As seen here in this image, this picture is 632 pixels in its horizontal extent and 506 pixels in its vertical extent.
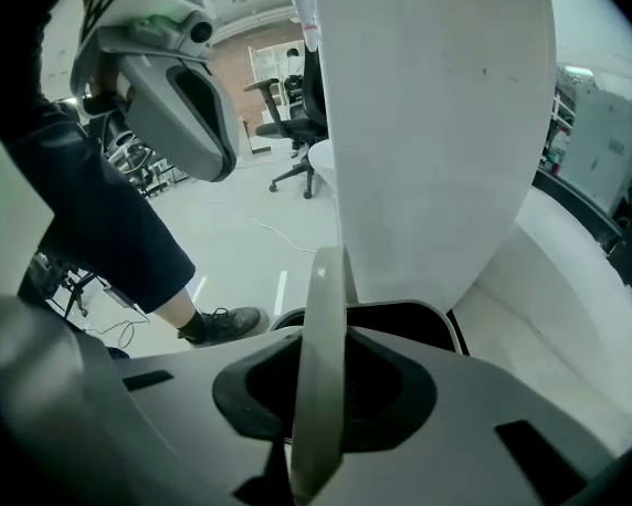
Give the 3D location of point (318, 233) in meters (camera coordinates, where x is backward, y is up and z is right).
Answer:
(-0.848, 0.099, 0.014)

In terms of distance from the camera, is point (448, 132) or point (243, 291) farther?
point (243, 291)

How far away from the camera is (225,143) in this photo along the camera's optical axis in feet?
0.29

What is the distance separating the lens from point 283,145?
104.14 inches

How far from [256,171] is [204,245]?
1.31m

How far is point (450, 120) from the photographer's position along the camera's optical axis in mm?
98

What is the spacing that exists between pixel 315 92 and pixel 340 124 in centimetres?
103.9

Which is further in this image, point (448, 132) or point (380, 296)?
point (380, 296)

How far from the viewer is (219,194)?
1.52 metres

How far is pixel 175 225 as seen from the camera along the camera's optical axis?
1233mm

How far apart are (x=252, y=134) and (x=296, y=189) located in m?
2.38

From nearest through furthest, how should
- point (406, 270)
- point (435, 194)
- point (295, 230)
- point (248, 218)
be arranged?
point (435, 194) < point (406, 270) < point (295, 230) < point (248, 218)

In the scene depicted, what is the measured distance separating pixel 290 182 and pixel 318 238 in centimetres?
83.8

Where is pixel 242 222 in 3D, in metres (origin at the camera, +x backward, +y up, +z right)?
(-1.049, 0.197, -0.488)

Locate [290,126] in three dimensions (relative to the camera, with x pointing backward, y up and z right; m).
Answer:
(-0.873, 0.782, -0.171)

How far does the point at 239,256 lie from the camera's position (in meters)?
0.81

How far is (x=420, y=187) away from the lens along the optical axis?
0.490ft

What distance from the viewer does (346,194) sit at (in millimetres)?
162

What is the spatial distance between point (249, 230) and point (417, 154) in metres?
0.98

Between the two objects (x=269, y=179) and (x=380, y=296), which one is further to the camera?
(x=269, y=179)

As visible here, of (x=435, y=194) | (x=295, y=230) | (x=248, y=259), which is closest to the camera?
(x=435, y=194)

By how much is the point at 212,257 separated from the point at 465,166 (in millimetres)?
1023

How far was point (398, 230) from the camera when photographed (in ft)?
0.63
